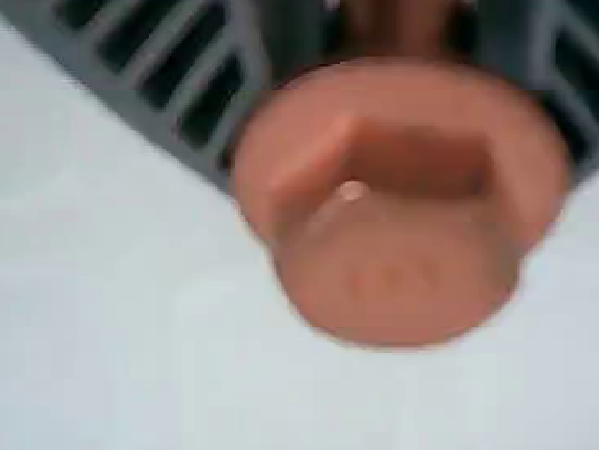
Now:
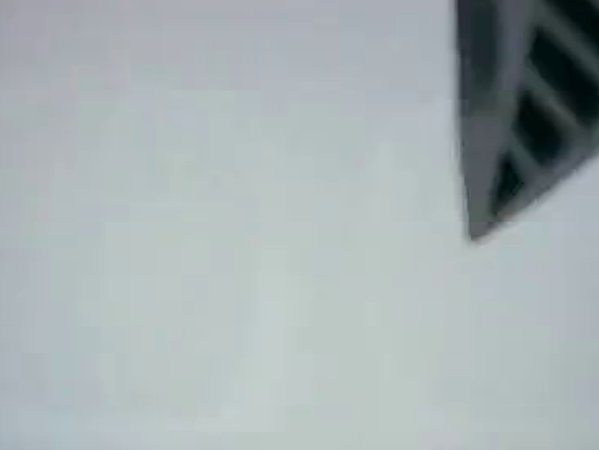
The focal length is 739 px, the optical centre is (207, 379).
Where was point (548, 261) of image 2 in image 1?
out of view
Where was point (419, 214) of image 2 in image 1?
out of view
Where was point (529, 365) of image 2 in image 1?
out of view
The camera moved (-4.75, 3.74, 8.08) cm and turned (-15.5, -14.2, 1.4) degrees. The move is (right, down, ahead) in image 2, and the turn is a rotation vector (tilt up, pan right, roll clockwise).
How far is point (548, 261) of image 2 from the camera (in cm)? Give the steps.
In image 1: out of view, so can't triangulate
Depth by eye ≈ 23.8 cm
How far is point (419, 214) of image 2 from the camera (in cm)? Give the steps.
In image 1: out of view, so can't triangulate
Depth by eye ≈ 24.2 cm
